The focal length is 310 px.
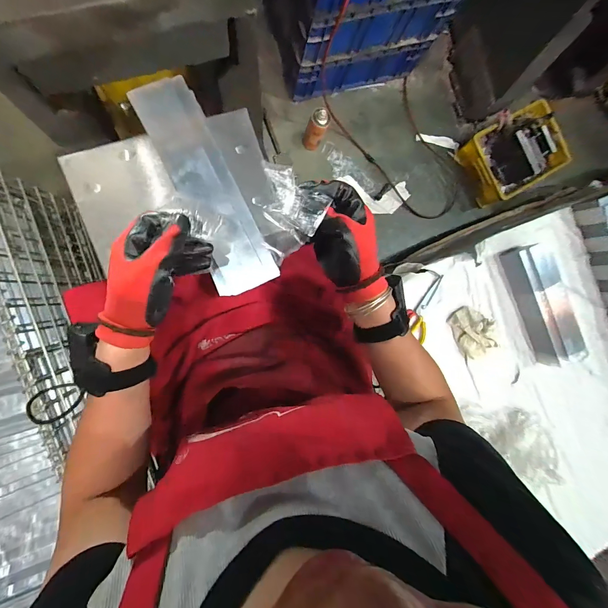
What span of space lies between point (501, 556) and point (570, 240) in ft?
3.882

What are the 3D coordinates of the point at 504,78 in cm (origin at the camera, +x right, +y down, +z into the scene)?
(71.2, -79.9, 111.1)

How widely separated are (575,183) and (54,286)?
1.952 meters

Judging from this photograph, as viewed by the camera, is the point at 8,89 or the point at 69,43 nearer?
the point at 69,43

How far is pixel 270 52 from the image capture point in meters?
1.055

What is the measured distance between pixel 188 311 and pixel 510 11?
141.7 centimetres

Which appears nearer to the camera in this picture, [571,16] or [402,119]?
[571,16]

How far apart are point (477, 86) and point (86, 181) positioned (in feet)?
4.476

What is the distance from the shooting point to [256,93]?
0.757 m

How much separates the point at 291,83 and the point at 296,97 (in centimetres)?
4.8

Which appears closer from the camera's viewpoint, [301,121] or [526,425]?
[526,425]

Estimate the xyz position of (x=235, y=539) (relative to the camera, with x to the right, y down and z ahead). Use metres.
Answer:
(-0.047, 0.162, 0.215)

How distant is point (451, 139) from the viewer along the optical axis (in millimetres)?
1271

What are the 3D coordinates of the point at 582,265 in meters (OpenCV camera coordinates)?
(0.936, -0.129, 1.055)

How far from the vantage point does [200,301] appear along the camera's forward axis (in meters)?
0.613

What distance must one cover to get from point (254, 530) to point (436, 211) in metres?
1.389

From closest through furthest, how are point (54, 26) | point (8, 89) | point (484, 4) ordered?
1. point (54, 26)
2. point (8, 89)
3. point (484, 4)

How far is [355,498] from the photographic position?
23.7cm

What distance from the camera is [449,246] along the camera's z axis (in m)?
1.060

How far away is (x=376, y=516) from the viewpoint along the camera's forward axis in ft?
0.736

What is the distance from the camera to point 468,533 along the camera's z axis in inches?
7.97

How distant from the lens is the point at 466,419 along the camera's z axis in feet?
2.985

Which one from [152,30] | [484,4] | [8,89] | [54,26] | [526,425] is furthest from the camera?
[484,4]
